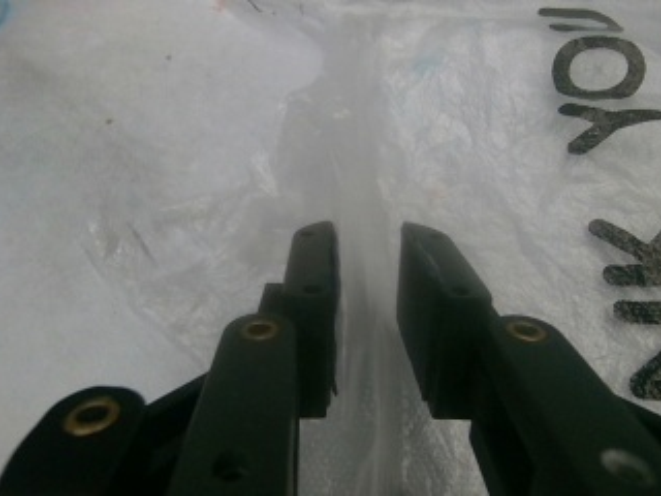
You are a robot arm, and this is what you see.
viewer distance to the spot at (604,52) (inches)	6.3
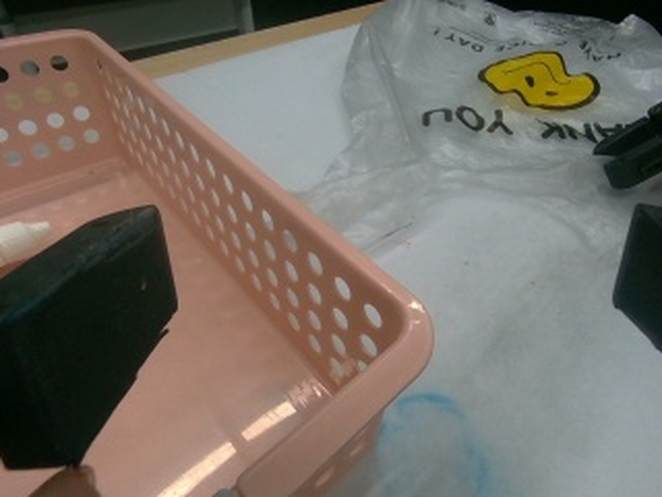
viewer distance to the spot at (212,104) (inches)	15.4
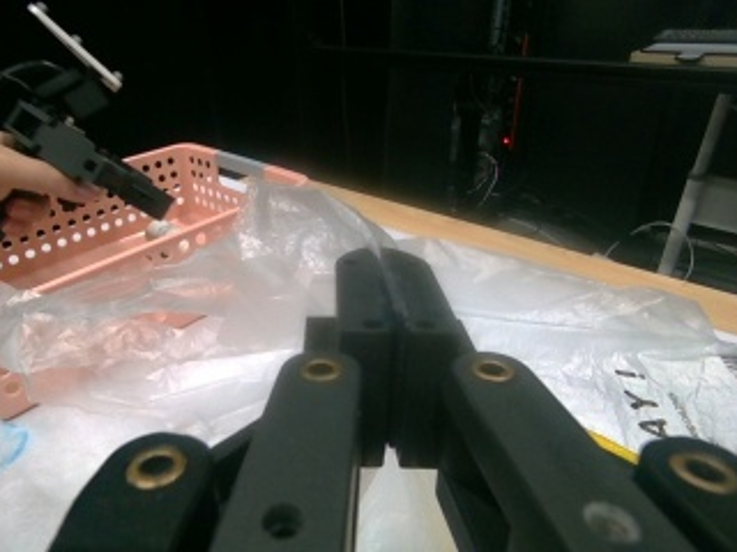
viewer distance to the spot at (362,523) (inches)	9.4
